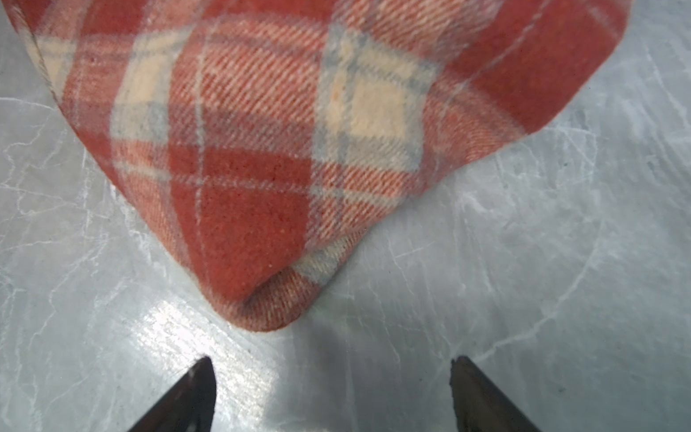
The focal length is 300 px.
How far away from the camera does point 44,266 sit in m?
0.151

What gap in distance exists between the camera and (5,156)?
16.1 centimetres

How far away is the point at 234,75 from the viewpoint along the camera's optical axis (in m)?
0.088

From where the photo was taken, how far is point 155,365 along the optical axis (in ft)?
0.465

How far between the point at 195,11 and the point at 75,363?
0.162m

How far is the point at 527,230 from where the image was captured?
14.8 cm

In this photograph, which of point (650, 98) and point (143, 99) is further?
point (650, 98)

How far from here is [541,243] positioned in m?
0.147

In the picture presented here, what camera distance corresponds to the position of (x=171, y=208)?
106mm

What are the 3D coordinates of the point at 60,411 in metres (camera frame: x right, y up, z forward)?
(-0.135, -0.087, 0.139)

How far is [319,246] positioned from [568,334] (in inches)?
4.72

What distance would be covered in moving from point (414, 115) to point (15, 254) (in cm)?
21.2

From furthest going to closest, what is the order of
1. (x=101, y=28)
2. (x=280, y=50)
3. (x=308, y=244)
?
(x=101, y=28)
(x=308, y=244)
(x=280, y=50)

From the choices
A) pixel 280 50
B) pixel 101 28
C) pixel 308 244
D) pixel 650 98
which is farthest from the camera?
pixel 650 98

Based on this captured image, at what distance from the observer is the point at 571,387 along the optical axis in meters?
0.137

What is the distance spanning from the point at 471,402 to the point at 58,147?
8.95 inches

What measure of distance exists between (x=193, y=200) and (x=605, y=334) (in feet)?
0.597

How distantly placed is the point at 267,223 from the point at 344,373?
79mm

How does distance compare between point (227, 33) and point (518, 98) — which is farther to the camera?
point (518, 98)

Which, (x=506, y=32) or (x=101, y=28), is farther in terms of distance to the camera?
(x=101, y=28)

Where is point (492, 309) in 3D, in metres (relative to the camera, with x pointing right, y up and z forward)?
(0.067, -0.040, 0.143)

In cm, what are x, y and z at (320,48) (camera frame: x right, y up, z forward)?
(-0.8, 4.7, 8.6)

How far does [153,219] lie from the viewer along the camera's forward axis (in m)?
0.114
